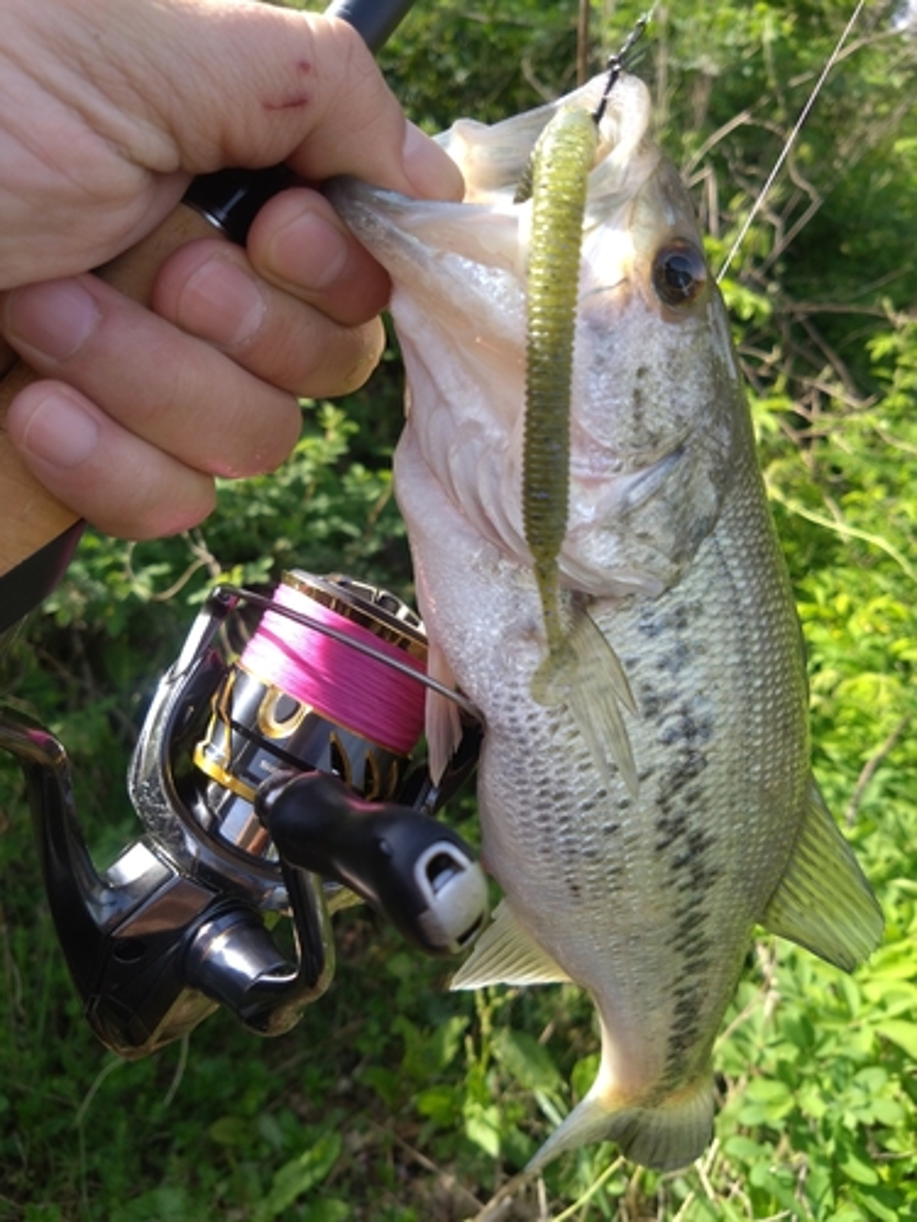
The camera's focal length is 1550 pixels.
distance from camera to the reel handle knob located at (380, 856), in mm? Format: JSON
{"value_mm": 255}

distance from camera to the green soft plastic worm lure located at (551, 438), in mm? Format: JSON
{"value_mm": 268}

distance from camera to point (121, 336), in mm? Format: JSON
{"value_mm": 323}

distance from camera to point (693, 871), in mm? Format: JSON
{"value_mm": 364}

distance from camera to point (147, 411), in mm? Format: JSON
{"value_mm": 333}

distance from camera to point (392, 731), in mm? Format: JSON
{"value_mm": 354}

